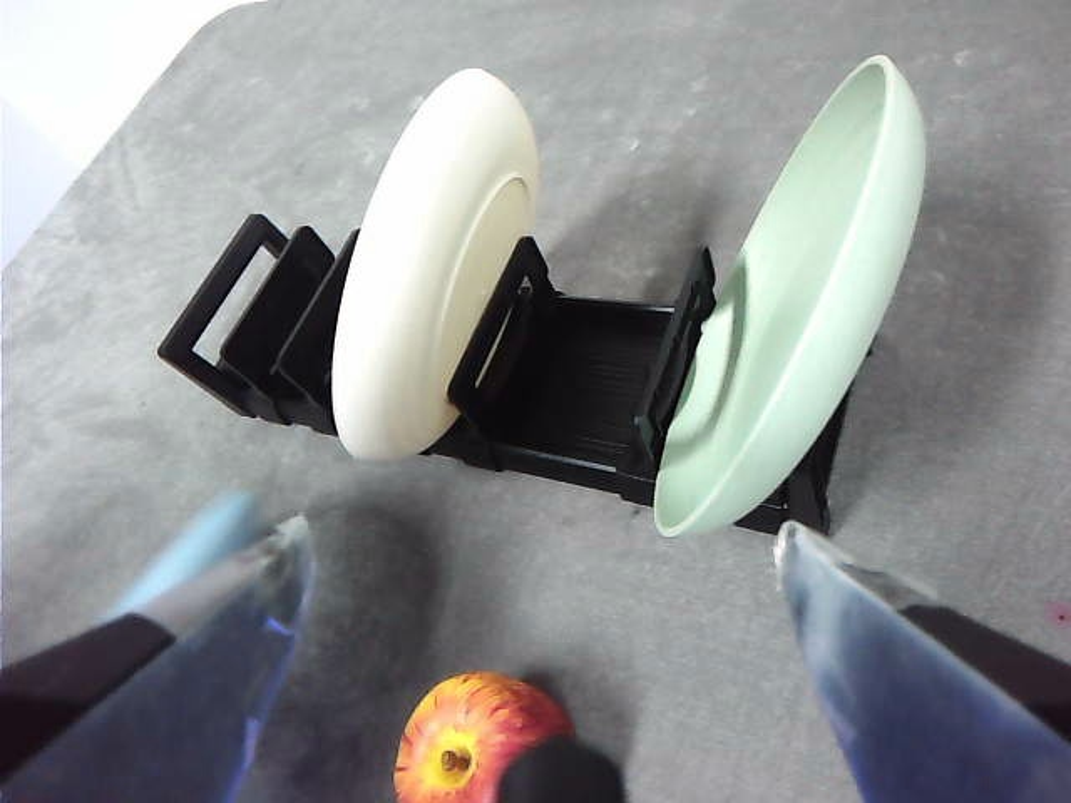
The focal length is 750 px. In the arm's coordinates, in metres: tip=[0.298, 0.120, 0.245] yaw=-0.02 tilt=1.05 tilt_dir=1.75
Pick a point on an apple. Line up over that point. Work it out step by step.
Apple: at (477, 720)
Going straight down, the gripper lands at: (724, 792)
Error right in the image ≈ -0.084 m
Error up in the image ≈ 0.019 m
Image right, in the arm's axes = (cos(yaw), sin(yaw)) = (cos(-0.02), sin(-0.02)) = (1.000, -0.020)
Image up, in the arm's axes = (-sin(yaw), cos(yaw)) = (0.020, 1.000)
Move = error right × image right + error up × image up = -0.084 × (1.000, -0.020) + 0.019 × (0.020, 1.000) = (-0.084, 0.021) m
New position = tip + move = (0.298, 0.120) + (-0.084, 0.021) = (0.214, 0.141) m
Length of the move = √((-0.084)² + 0.021²) = 0.087 m
Lined up to begin with (within 0.02 m)? 0.087 ≥ 0.02, so no
